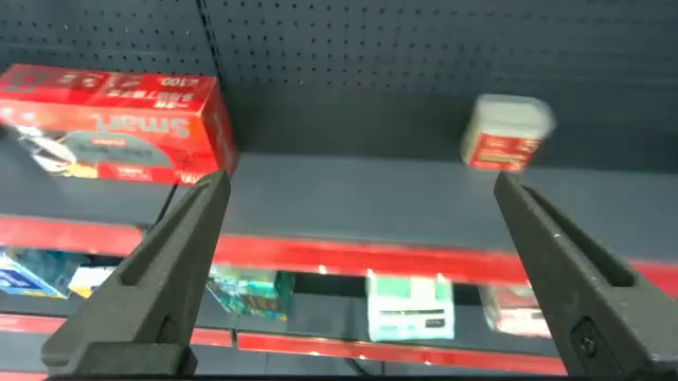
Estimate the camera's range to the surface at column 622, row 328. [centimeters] 7.3 centimeters.
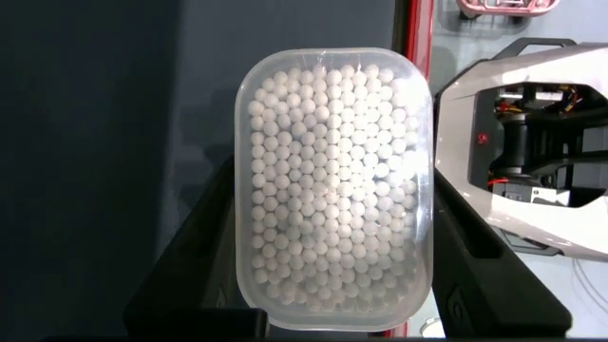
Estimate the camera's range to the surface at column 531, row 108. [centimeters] 83.1 centimeters.
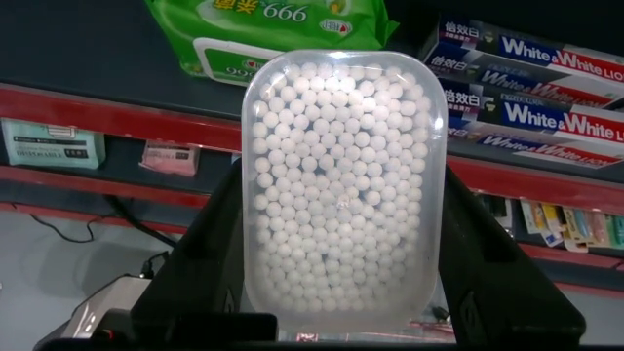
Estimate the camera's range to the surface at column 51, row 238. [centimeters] 125.7 centimeters.
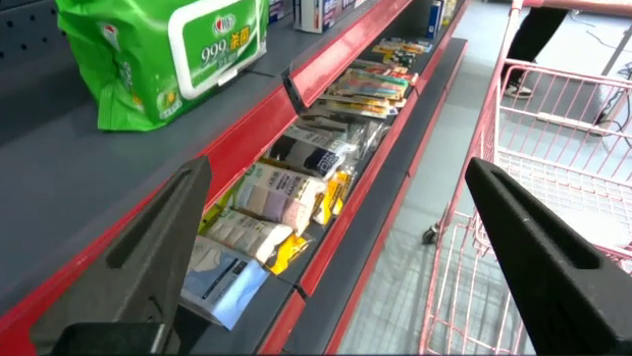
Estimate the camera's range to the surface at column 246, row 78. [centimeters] 36.1 centimeters.
